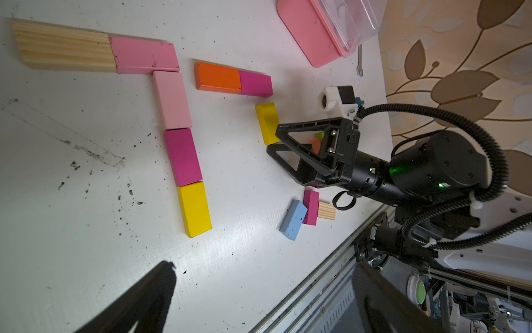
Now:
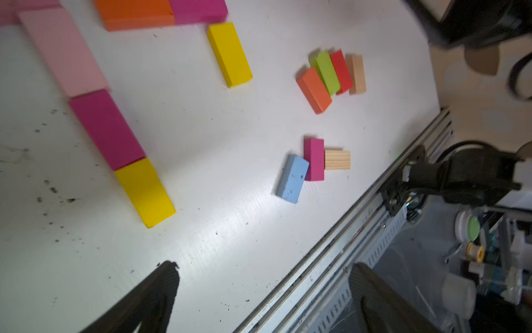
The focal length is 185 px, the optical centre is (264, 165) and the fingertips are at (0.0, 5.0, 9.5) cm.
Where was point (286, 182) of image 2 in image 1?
[289, 221]
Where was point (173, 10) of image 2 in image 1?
[241, 86]
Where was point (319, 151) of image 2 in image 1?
[315, 201]
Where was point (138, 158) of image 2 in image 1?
[197, 181]
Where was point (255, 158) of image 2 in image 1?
[270, 197]
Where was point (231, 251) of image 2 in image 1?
[239, 272]
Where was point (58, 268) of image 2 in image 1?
[113, 258]
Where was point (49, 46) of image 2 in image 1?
[166, 94]
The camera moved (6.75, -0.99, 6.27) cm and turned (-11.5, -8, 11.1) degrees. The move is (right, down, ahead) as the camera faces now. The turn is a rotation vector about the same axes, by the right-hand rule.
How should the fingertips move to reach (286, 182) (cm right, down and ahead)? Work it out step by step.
In image 1: (289, 221)
Lens distortion: small
Without the rotation = (289, 221) rotated by (11.5, 8, -11.1) degrees = (321, 175)
Shift in x = 321 - 286 = 35 px
Pixels from centre = 321 - 264 = 57 px
Depth = (focal length × move right - pixels from centre × move ahead) / shift = (185 × 6.75 - 57 × 6.27) / 35 = (1248.75 - 357.39) / 35 = 891.36 / 35 = 25.5 cm
Right of the camera ≈ 2.9 cm
Down from the camera ≈ 2.2 cm
Offset = (right, down, depth) - fingertips = (2.9, 2.2, 25.5) - (0.0, 5.0, 9.5) = (2.9, -2.8, 16.0) cm
Between the fingers? no
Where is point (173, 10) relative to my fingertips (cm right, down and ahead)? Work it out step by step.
In image 1: (241, 86)
Lens distortion: small
Without the rotation = (241, 86) rotated by (11.5, 8, -11.1) degrees = (246, 43)
Shift in x = 246 - 173 = 73 px
Pixels from centre = 246 - 264 = -18 px
Depth = (focal length × move right - pixels from centre × move ahead) / shift = (185 × 6.75 - (-18) × 6.27) / 73 = (1248.75 - (-112.86)) / 73 = 1361.61 / 73 = 18.7 cm
Right of the camera ≈ -9.2 cm
Down from the camera ≈ -14.7 cm
Offset = (right, down, depth) - fingertips = (-9.2, -14.7, 18.7) - (0.0, 5.0, 9.5) = (-9.2, -19.7, 9.2) cm
Between the fingers? no
